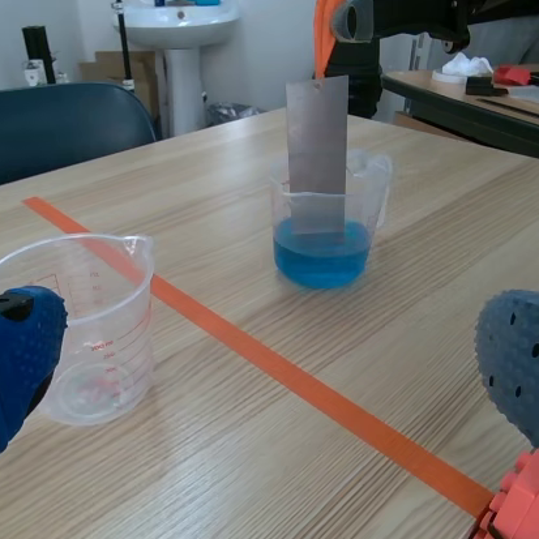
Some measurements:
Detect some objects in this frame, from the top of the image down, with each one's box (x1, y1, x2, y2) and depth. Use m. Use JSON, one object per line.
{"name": "cardboard box", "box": [78, 51, 159, 119], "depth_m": 2.216}
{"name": "white crumpled tissue", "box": [441, 52, 493, 77], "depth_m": 0.961}
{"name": "red object", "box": [493, 65, 531, 86], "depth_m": 0.976}
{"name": "metal plate", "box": [287, 76, 348, 232], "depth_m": 0.359}
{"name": "clear plastic measuring cup", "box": [270, 149, 392, 288], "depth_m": 0.385}
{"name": "orange tape strip", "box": [23, 197, 493, 517], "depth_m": 0.264}

